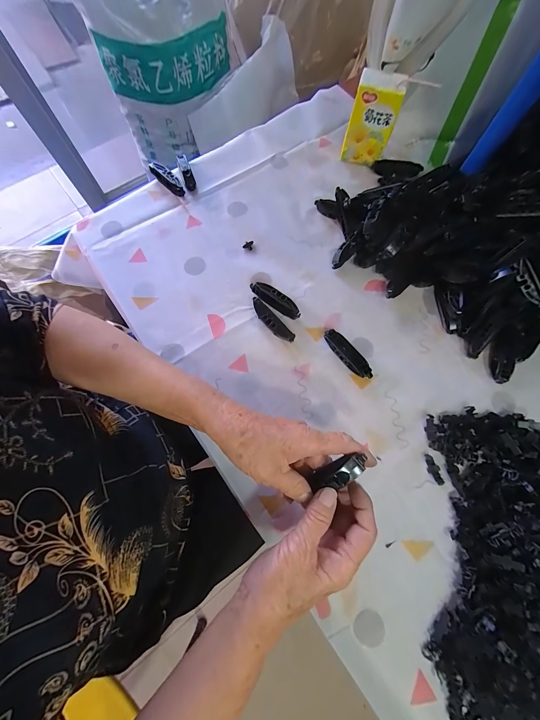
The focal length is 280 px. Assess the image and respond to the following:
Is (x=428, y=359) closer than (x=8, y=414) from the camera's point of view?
No

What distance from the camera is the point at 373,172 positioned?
47.3cm

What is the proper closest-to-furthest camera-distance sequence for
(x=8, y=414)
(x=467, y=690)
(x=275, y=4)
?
1. (x=8, y=414)
2. (x=467, y=690)
3. (x=275, y=4)

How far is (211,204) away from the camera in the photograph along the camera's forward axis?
1.466 ft

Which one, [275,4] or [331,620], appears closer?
[331,620]

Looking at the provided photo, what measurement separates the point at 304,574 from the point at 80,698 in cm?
60.9

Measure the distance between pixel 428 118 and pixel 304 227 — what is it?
0.822ft

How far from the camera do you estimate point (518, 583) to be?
0.272 metres

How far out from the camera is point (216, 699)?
204 millimetres

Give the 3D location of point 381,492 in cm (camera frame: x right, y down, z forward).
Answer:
(13.3, 15.8, 33.0)

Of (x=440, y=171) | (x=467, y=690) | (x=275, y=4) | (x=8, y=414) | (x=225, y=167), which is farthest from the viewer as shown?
(x=275, y=4)

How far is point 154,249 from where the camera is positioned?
42.2 centimetres

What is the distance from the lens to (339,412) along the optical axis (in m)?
0.356

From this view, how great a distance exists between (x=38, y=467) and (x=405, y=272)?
0.467 metres

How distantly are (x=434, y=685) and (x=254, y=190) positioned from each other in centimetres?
65.6

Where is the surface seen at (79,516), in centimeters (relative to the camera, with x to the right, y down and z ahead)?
(-16.7, 13.7, 24.3)

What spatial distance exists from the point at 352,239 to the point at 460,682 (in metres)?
0.511

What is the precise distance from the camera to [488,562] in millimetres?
288

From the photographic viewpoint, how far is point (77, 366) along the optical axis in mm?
265

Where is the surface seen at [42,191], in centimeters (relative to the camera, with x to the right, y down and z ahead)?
(-94.9, -70.4, 115.8)

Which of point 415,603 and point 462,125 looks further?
point 462,125

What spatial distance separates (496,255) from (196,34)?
80.8 centimetres

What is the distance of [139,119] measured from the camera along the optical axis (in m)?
0.773
